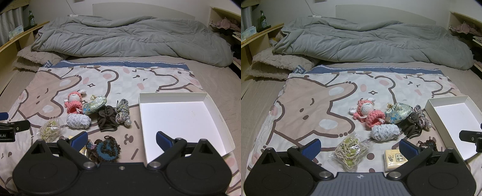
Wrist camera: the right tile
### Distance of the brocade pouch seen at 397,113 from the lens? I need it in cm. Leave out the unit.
33.3

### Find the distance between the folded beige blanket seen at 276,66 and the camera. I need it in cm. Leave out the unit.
53.1

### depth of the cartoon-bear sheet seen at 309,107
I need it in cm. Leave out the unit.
42.3

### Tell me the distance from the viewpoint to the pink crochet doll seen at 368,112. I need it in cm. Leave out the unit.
36.4

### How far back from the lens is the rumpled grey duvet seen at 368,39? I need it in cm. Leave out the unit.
78.8

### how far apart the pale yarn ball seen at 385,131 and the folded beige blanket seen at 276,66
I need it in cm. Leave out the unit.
65.2

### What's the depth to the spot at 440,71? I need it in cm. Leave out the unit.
70.2

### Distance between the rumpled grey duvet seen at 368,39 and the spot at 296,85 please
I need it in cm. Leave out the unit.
58.8

